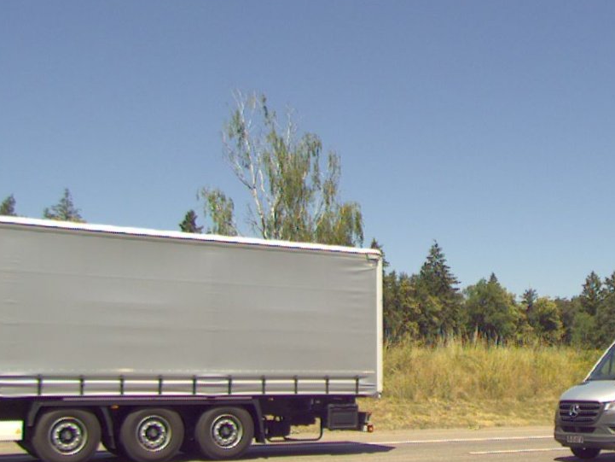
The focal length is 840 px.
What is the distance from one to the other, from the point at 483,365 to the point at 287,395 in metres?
15.7

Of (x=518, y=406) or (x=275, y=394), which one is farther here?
(x=518, y=406)

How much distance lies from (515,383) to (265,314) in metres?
16.2

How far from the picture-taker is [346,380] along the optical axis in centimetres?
1647

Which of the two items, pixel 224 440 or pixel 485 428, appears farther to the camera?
pixel 485 428

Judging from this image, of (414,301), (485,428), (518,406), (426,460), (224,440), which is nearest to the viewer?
(426,460)

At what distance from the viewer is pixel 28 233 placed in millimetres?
14714

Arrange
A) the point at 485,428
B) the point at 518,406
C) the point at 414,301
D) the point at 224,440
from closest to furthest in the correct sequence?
the point at 224,440
the point at 414,301
the point at 485,428
the point at 518,406

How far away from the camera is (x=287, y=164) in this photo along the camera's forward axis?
4634cm

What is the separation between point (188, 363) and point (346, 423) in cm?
428

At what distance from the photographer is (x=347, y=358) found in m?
16.5

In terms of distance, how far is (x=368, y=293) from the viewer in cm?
1695

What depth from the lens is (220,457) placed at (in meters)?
15.0

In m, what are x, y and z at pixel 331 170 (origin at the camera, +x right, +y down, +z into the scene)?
(1.45, -3.24, 48.24)

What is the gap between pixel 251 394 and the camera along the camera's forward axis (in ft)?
51.9

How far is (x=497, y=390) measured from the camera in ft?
94.6

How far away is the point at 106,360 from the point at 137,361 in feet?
1.72

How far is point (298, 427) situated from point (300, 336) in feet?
5.55

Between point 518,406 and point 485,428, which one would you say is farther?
point 518,406

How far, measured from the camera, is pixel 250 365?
1576 centimetres

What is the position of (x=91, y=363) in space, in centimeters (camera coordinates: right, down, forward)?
(-361, 218, 1471)

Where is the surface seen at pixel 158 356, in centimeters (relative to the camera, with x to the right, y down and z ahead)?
(-261, 215, 1524)

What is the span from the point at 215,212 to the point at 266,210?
112 inches
